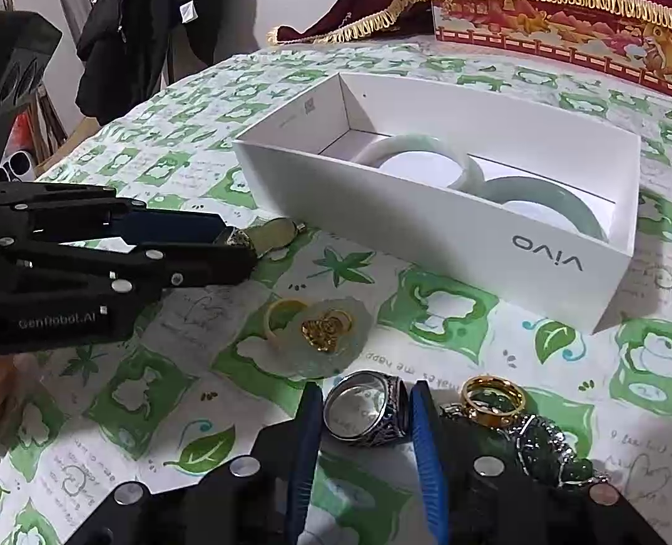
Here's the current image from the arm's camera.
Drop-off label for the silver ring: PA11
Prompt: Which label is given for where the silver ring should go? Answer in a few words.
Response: Label PA11

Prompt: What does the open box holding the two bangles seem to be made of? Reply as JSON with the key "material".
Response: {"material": "cardboard"}

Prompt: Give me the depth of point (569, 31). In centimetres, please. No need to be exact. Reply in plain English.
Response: The depth is 33 centimetres.

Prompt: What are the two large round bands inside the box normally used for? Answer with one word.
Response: Jewelry

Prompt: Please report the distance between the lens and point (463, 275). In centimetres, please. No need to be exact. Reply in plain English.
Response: Point (463, 275) sits about 15 centimetres away.

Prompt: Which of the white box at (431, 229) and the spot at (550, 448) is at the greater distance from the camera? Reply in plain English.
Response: The white box is the farther one.

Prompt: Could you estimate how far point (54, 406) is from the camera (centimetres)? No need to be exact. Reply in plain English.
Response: 14 centimetres.

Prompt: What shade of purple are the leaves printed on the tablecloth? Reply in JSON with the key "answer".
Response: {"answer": "The leaves printed on the tablecloth are green, not purple."}

